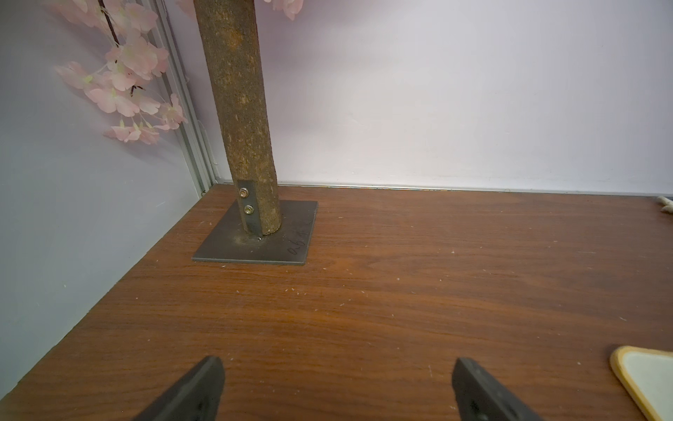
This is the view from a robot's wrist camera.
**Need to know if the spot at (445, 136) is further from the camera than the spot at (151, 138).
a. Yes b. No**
a

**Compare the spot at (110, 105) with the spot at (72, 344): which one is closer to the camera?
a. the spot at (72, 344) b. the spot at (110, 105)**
a

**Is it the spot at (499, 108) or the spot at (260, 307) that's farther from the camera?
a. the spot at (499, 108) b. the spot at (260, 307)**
a

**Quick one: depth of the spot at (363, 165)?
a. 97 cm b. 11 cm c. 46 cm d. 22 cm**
c

